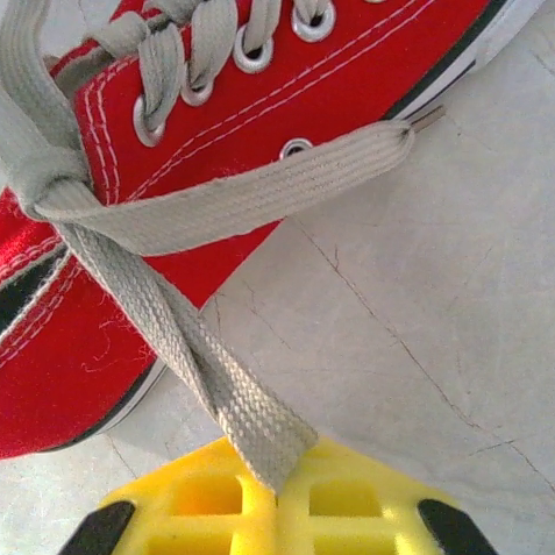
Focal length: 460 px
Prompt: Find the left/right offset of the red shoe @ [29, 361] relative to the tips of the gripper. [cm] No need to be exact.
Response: Measured sideways from the fingers, the position of the red shoe @ [29, 361] is 5 centimetres left.

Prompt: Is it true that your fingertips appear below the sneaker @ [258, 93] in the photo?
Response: Yes.

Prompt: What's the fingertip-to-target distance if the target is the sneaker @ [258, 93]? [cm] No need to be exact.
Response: Right now, the sneaker @ [258, 93] is 7 centimetres from the gripper tips.

